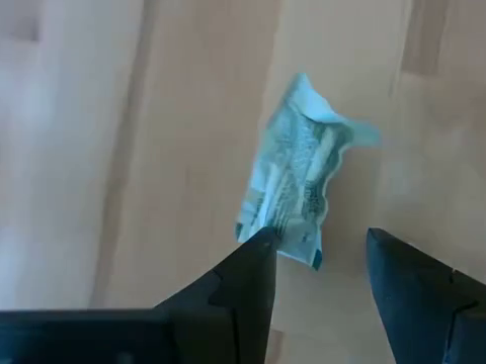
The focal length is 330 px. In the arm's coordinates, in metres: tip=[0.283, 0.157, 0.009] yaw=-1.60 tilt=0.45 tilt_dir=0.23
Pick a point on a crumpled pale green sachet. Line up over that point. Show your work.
Crumpled pale green sachet: at (298, 189)
Where the gripper would land: (322, 242)
Gap right in the image ≈ -0.008 m
Gap up in the image ≈ 0.018 m
Image right, in the arm's axes = (cos(yaw), sin(yaw)) = (cos(-1.60), sin(-1.60)) = (-0.029, -1.000)
Image up, in the arm's axes = (-sin(yaw), cos(yaw)) = (1.000, -0.029)
Move = gap right × image right + gap up × image up = -0.008 × (-0.029, -1.000) + 0.018 × (1.000, -0.029) = (0.018, 0.007) m
Target = tip + move = (0.283, 0.157) + (0.018, 0.007) = (0.301, 0.164) m
Distance to move = √(0.018² + 0.007²) = 0.019 m
Lined up to begin with (within 0.02 m)? 0.019 < 0.02, so yes
